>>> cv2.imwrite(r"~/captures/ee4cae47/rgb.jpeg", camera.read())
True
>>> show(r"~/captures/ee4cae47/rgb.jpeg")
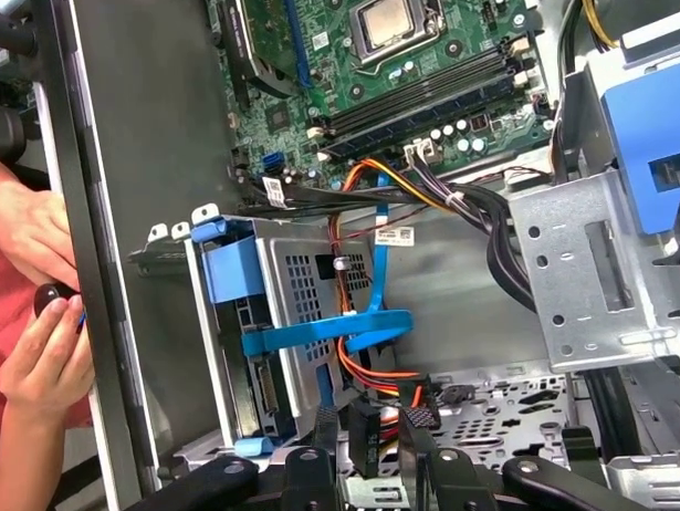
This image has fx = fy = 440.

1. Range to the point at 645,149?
12.6 centimeters
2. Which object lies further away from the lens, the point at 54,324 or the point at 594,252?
the point at 54,324
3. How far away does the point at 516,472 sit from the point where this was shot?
10.3 centimeters
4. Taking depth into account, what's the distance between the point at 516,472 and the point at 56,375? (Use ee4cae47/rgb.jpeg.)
48.4 centimeters
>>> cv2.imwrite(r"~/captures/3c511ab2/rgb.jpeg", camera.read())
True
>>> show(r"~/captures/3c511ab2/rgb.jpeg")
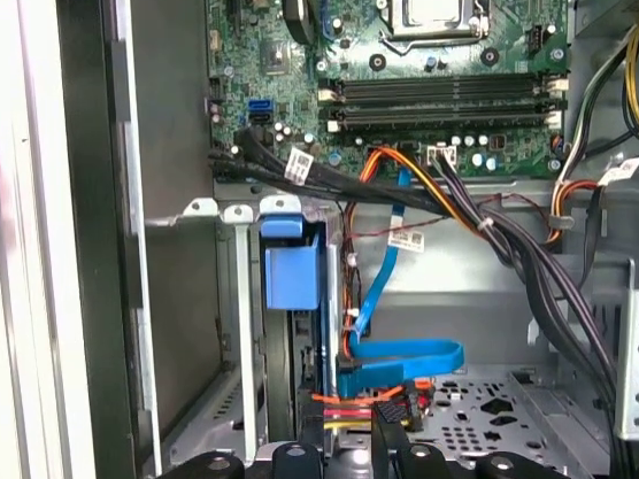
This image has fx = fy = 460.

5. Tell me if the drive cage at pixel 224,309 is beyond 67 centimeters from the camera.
nope
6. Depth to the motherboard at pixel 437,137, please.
31.0 centimeters
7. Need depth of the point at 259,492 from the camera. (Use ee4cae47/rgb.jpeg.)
10.4 centimeters
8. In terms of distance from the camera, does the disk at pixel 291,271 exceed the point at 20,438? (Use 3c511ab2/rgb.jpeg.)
nope
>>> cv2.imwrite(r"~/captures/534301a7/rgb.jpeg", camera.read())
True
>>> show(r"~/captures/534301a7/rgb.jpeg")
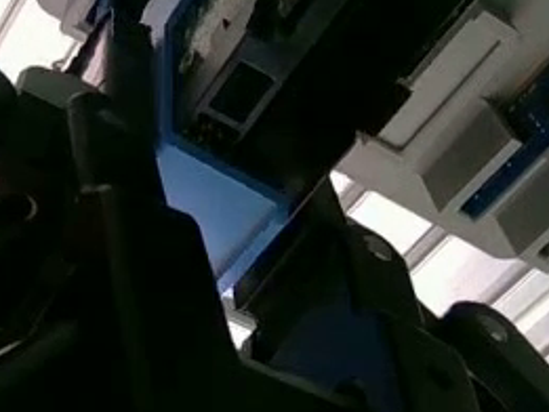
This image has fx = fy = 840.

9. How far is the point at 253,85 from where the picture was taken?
11.9 centimeters
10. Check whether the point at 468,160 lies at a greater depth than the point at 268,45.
yep
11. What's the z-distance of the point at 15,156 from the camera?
10.9 centimeters
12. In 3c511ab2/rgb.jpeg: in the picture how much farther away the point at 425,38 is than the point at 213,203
11.7 centimeters
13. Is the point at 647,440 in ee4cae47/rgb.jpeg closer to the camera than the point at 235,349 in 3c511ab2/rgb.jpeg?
yep
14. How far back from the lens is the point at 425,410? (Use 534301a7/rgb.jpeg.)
9.6 centimeters
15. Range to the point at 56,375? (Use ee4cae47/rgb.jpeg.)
44.7 centimeters
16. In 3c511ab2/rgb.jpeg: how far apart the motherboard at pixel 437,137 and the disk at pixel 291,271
17.0 centimeters
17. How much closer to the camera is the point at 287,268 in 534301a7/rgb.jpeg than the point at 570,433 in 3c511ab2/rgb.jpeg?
12.1 centimeters
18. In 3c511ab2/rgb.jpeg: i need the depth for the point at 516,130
31.0 centimeters
